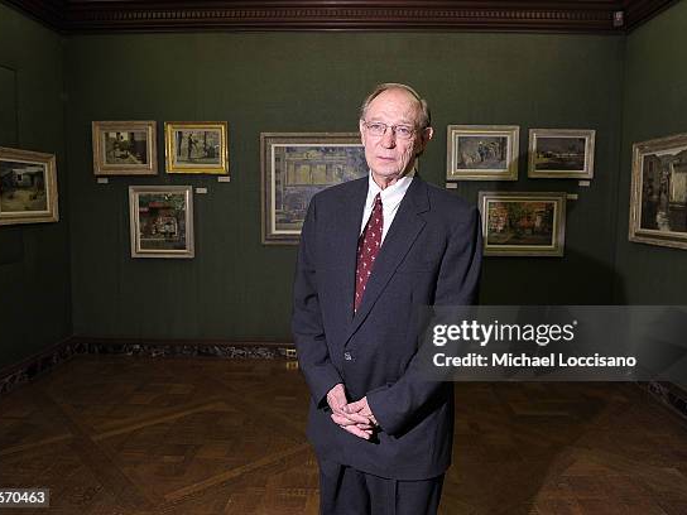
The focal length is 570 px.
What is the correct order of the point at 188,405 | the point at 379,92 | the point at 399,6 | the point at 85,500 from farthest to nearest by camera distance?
the point at 399,6 > the point at 188,405 > the point at 85,500 > the point at 379,92

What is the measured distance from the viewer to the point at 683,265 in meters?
5.34

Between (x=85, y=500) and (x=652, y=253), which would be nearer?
(x=85, y=500)

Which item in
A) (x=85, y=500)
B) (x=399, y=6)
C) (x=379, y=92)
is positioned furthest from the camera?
(x=399, y=6)

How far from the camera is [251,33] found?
6.77 meters

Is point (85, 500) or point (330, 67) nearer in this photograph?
point (85, 500)

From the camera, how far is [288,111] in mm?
6823

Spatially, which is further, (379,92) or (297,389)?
(297,389)

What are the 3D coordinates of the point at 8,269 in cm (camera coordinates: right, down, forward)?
(-343, 12, 587)

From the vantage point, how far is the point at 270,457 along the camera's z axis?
431 cm

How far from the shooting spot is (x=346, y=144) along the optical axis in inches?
267

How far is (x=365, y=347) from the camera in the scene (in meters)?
2.18

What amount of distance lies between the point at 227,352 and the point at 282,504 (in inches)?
142

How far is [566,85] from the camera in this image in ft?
21.9

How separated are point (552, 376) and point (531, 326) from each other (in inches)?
37.7

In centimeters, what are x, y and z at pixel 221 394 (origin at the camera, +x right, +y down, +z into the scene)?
(-122, 138, 573)

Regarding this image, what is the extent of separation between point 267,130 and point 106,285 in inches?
109

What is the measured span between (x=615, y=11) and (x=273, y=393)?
5.68 metres

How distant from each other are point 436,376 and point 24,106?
5.84m

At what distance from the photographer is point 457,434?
4.77 m

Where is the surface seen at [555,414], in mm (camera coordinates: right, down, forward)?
(1956, 1454, 5256)

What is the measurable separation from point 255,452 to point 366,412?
8.31 feet

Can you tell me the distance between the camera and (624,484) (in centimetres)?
395
